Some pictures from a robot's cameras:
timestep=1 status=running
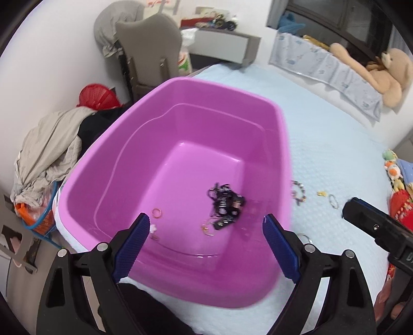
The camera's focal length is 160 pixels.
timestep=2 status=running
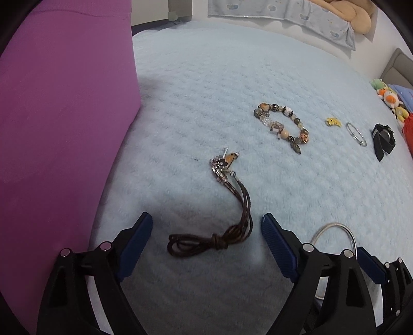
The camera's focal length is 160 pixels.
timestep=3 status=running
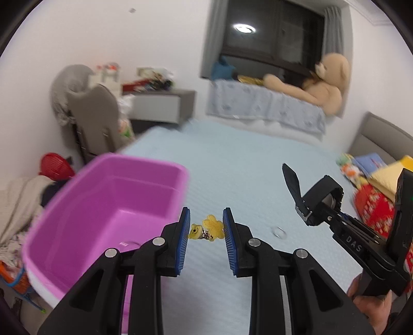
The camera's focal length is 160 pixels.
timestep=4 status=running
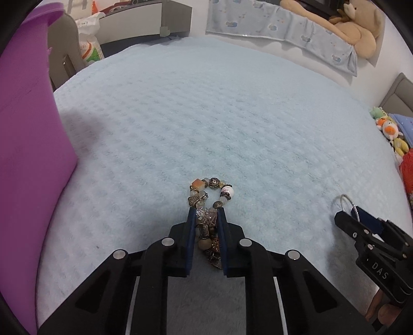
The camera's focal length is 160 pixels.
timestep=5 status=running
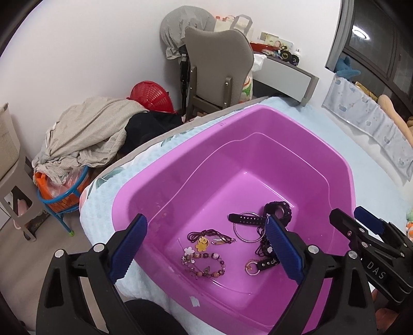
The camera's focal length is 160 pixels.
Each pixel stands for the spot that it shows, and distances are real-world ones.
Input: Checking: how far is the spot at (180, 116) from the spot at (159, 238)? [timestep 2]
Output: roughly 12.5 cm
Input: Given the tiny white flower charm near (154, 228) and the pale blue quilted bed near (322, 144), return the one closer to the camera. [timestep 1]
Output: The tiny white flower charm, I think.
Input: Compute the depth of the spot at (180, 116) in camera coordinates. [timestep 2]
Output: Somewhere near 16.4 cm.
